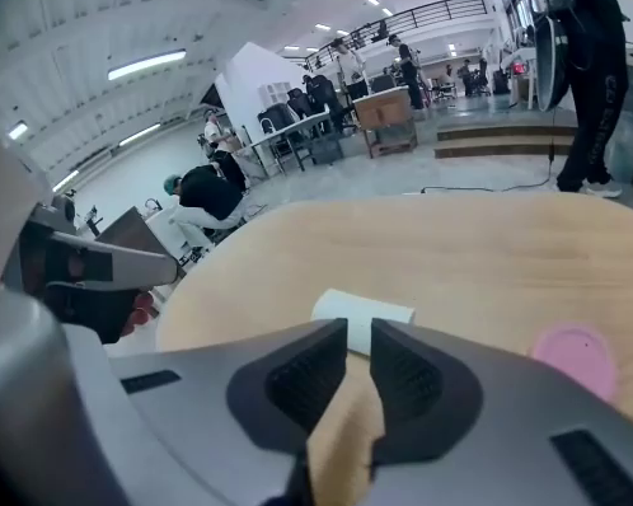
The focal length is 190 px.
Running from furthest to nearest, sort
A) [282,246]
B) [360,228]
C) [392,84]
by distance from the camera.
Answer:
1. [392,84]
2. [282,246]
3. [360,228]

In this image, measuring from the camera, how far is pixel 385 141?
2093 millimetres

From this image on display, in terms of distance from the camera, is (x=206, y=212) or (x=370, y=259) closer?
(x=370, y=259)

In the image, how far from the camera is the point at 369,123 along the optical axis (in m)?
1.84

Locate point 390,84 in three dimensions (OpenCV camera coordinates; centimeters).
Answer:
(104.4, -259.5, 212.7)

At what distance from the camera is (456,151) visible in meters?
1.28

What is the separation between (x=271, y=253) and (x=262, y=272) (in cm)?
5.1

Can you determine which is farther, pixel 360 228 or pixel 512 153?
pixel 512 153

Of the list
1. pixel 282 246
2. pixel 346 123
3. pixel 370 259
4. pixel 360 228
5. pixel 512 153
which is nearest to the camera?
pixel 370 259

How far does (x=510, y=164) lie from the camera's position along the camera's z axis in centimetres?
89.2

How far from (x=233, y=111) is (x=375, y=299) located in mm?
4822

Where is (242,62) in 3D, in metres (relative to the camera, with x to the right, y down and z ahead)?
(-1.820, -3.881, 2.903)

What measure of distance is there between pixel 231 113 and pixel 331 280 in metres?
4.80

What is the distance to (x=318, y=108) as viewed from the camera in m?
2.85

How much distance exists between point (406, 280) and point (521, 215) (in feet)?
0.65

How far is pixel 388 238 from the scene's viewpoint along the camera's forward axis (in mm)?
272

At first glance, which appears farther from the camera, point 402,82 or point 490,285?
point 402,82

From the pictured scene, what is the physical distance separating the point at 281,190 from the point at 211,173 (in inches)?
45.50

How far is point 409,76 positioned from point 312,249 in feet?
12.47

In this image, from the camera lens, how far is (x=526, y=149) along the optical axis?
842 millimetres

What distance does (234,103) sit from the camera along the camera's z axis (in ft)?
10.74

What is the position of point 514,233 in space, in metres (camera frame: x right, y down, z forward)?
(0.246, -0.016, 0.163)

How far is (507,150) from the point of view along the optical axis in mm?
967
